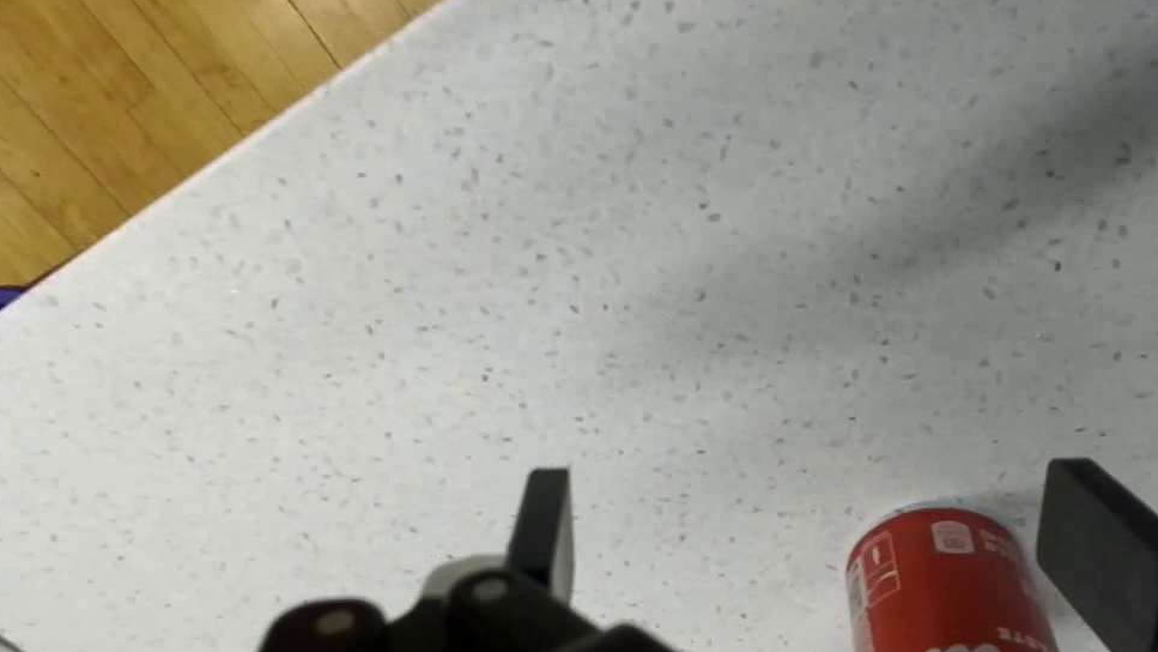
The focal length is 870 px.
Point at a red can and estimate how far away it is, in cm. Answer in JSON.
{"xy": [950, 621], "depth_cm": 23.7}
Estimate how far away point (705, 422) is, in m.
0.27
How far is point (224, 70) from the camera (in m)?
1.12
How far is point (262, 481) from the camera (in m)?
0.30
